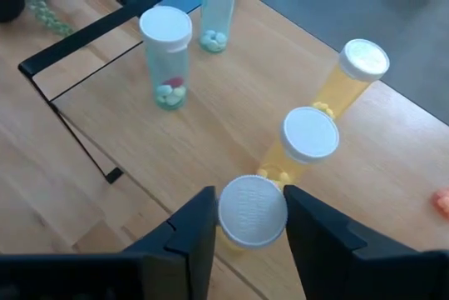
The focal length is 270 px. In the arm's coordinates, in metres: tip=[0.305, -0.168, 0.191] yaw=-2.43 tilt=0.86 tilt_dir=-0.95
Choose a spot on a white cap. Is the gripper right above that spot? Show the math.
White cap: pixel (253, 207)
Spot straight below the gripper: (254, 196)
Error right in the picture ~ -0.002 m
Error up in the picture ~ -0.007 m
Picture right, in the arm's axes = (cos(yaw), sin(yaw)) = (cos(-2.43), sin(-2.43)) = (-0.757, -0.653)
Picture up, in the arm's axes = (-sin(yaw), cos(yaw)) = (0.653, -0.757)
Move = error right * picture right + error up * picture up = -0.002 * (-0.757, -0.653) + (-0.007) * (0.653, -0.757) = (-0.003, 0.007) m
Target = tip + move = (0.305, -0.168) + (-0.003, 0.007) = (0.302, -0.161) m
Length of the move = sqrt((-0.003)**2 + 0.007**2) = 0.008 m
Lined up (within 0.02 m)? 0.008 < 0.02, so yes
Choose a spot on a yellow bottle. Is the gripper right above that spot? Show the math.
Yellow bottle: pixel (362, 67)
Spot straight below the gripper: (254, 196)
Error right in the picture ~ 0.062 m
Error up in the picture ~ 0.073 m
Picture right, in the arm's axes = (cos(yaw), sin(yaw)) = (cos(-2.43), sin(-2.43)) = (-0.757, -0.653)
Picture up, in the arm's axes = (-sin(yaw), cos(yaw)) = (0.653, -0.757)
Move = error right * picture right + error up * picture up = 0.062 * (-0.757, -0.653) + 0.073 * (0.653, -0.757) = (0.001, -0.096) m
Target = tip + move = (0.305, -0.168) + (0.001, -0.096) = (0.306, -0.264) m
Length of the move = sqrt(0.001**2 + (-0.096)**2) = 0.096 m
Lined up (within 0.02 m)? 0.096 >= 0.02, so no
